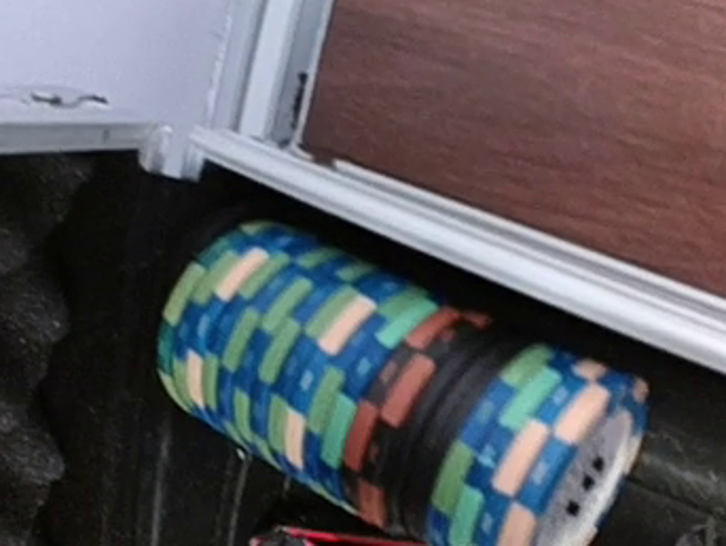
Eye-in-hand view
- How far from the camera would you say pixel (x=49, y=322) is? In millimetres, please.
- I'd estimate 129 millimetres.
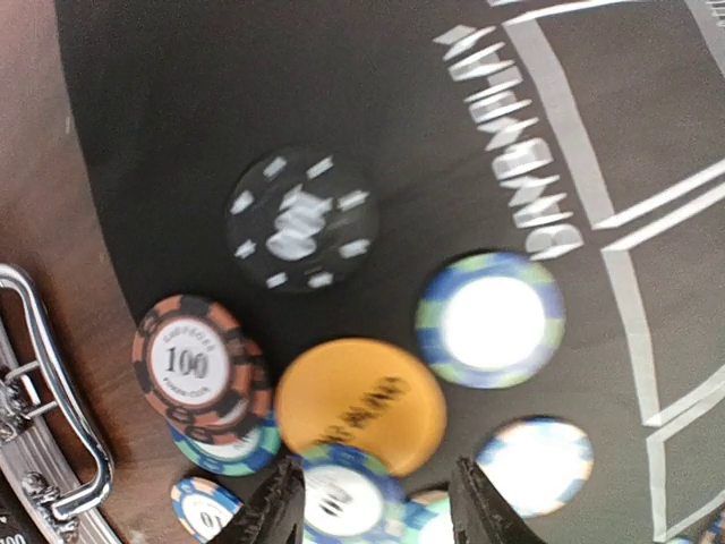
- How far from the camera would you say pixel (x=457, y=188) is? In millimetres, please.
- I'd estimate 100 millimetres.
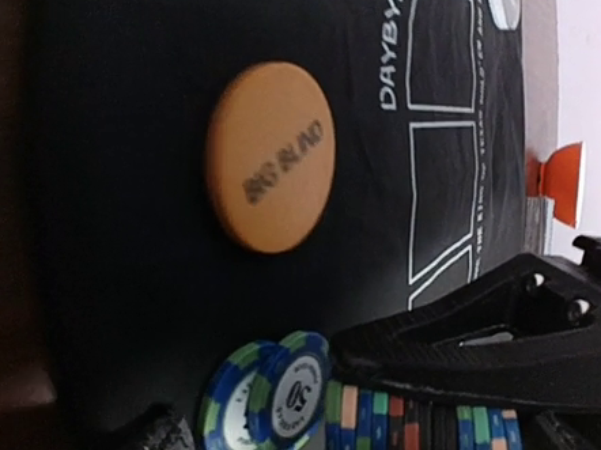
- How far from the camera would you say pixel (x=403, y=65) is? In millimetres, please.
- I'd estimate 172 millimetres.
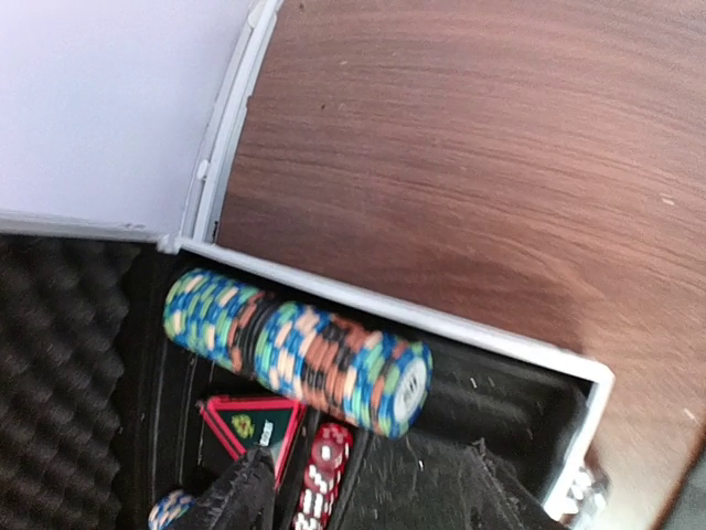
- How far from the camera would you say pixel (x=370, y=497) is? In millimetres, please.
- I'd estimate 167 millimetres.
